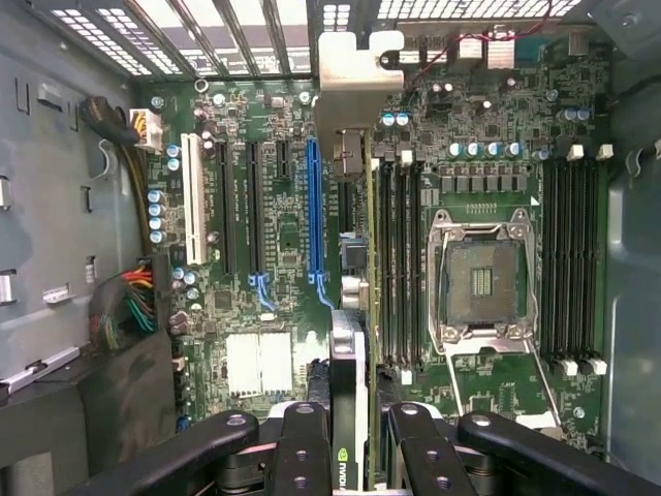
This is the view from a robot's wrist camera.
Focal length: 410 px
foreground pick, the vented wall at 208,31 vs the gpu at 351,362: The gpu
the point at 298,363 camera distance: 28.9 cm
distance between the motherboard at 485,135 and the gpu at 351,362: 21.3 cm
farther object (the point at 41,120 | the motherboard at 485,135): The motherboard at 485,135
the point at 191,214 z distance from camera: 26.9 cm
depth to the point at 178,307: 28.5 cm
